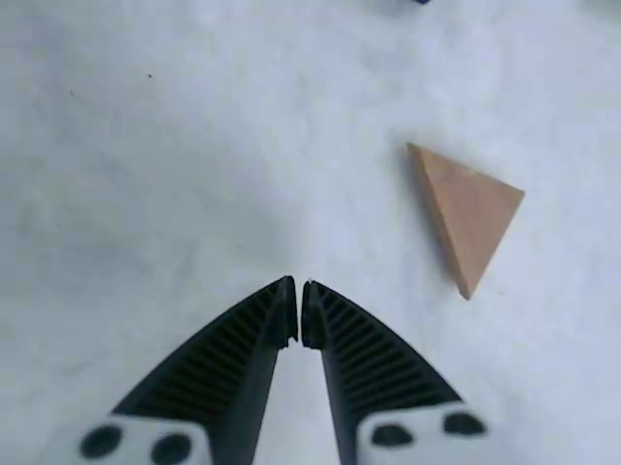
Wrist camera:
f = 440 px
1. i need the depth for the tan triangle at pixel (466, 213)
Roughly 127 mm.
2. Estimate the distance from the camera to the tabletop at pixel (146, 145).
Roughly 138 mm.
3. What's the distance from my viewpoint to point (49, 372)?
Roughly 164 mm.
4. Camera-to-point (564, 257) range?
Roughly 146 mm.
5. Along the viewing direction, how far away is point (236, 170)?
Roughly 139 mm.
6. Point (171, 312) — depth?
Roughly 155 mm.
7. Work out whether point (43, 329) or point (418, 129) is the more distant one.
Point (43, 329).
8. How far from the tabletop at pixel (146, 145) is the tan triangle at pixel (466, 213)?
Roughly 99 mm.
